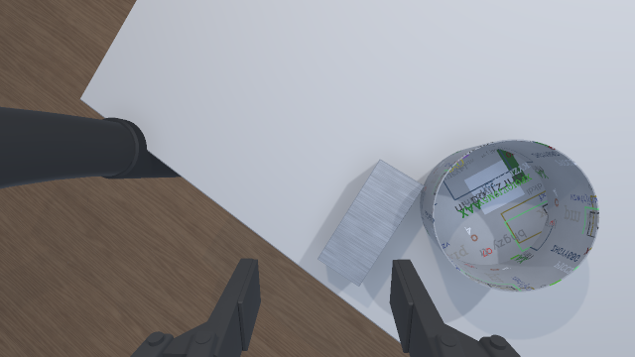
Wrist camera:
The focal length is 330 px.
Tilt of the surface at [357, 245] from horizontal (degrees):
0 degrees
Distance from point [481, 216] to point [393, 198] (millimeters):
120 mm
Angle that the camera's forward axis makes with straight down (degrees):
10 degrees
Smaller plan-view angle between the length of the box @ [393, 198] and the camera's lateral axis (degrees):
58 degrees
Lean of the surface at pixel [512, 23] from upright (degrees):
90 degrees
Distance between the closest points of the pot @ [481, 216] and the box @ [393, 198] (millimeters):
6 mm
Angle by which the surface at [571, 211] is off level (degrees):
90 degrees
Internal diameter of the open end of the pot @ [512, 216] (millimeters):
145 mm
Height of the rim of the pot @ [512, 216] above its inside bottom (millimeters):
90 mm
